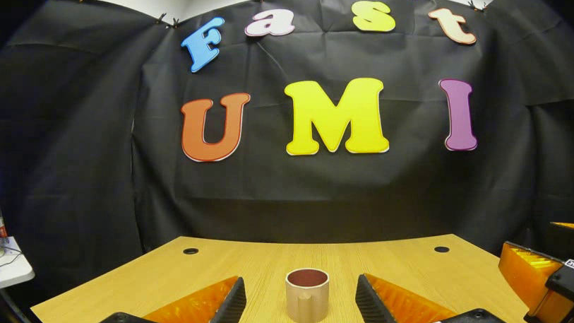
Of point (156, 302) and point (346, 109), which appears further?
point (346, 109)

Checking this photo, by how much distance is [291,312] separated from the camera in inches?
11.02

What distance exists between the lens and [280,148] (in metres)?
0.742

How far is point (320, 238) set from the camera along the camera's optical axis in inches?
26.70

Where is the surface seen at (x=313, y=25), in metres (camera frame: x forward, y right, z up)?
(0.790, 0.098, 0.658)

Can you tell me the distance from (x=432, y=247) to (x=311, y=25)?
3.405 feet

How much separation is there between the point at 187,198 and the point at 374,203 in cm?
64.5

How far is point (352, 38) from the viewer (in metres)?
0.758

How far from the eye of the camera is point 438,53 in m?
0.724

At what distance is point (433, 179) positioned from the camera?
2.107 feet

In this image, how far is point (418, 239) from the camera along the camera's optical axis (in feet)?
1.987

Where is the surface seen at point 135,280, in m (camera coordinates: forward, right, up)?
(0.376, -0.374, -0.302)

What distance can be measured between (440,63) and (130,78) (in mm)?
1333

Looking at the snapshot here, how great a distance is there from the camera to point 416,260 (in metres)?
0.456

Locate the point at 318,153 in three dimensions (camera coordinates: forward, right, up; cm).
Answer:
(71.7, 9.9, 2.9)

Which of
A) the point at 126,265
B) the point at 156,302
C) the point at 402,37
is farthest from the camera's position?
the point at 402,37

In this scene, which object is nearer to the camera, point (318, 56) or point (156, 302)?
point (156, 302)

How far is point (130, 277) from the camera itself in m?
0.384

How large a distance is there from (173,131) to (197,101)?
160mm

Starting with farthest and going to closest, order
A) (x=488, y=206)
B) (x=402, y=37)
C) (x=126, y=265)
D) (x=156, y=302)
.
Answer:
(x=402, y=37)
(x=488, y=206)
(x=126, y=265)
(x=156, y=302)

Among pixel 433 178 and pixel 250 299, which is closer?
pixel 250 299

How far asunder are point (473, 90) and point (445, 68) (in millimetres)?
158

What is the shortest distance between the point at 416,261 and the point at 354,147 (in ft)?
1.402
